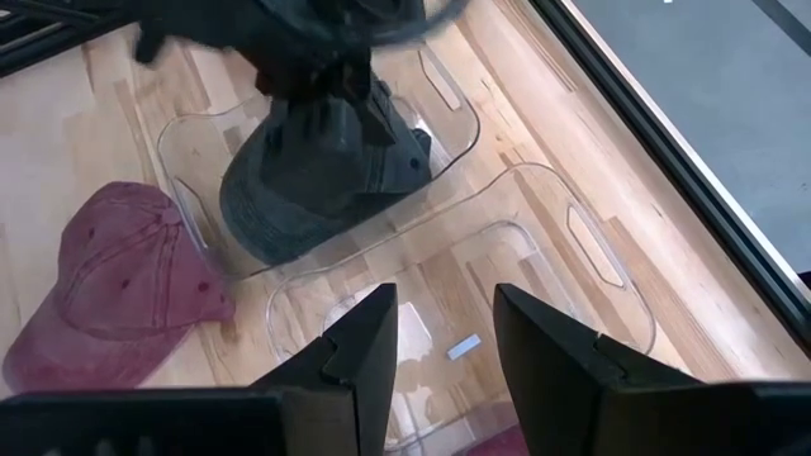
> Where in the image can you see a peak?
<322, 120>
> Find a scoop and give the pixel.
The camera can't see the scoop from here.
